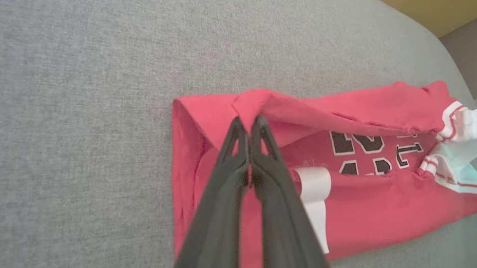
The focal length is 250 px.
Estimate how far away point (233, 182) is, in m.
0.073
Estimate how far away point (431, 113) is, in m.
0.272
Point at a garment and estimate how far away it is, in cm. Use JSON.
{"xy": [379, 145], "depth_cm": 26.3}
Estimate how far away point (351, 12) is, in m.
0.365
